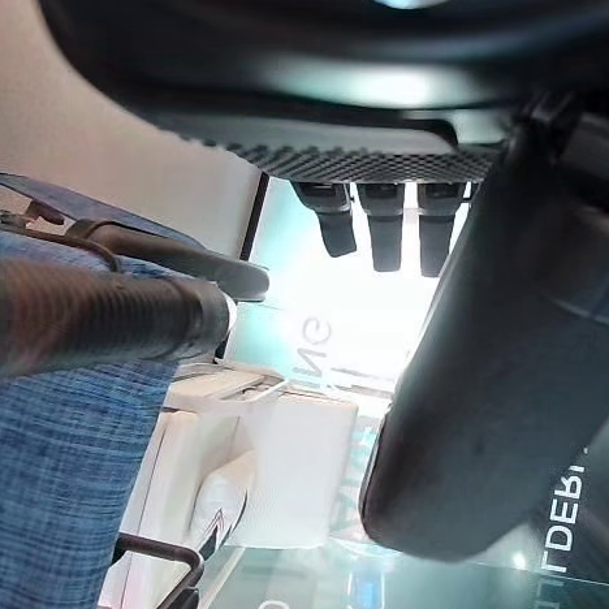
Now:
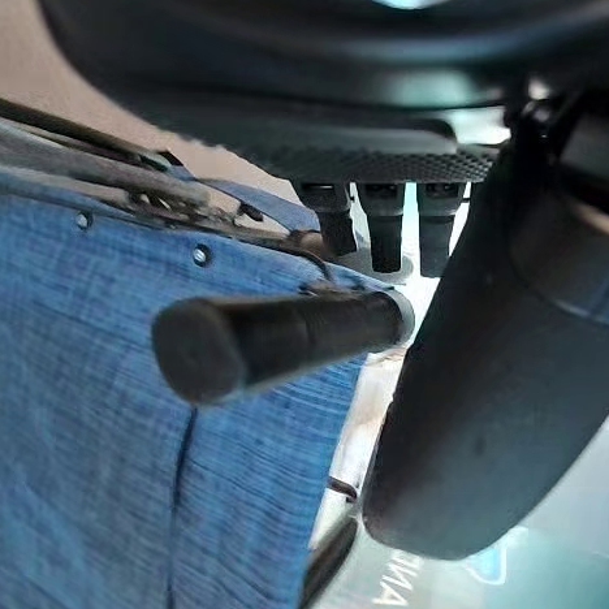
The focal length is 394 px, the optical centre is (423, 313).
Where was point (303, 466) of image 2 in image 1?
[73, 535]
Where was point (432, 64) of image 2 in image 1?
on the gripper
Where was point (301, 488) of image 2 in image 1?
[70, 566]
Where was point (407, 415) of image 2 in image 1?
on the gripper
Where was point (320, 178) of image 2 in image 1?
on the gripper
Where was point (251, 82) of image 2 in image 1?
on the gripper
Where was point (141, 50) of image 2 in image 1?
on the gripper
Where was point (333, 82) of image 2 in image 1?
on the gripper
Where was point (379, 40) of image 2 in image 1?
on the gripper
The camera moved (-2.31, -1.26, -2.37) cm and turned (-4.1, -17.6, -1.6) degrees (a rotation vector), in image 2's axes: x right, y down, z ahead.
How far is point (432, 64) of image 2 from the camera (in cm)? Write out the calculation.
Same point in image 1: it moves with the camera, so can't triangulate
Estimated depth: about 4.3 cm
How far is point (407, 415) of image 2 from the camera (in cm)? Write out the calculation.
Same point in image 1: it moves with the camera, so can't triangulate
Estimated depth: about 6.5 cm
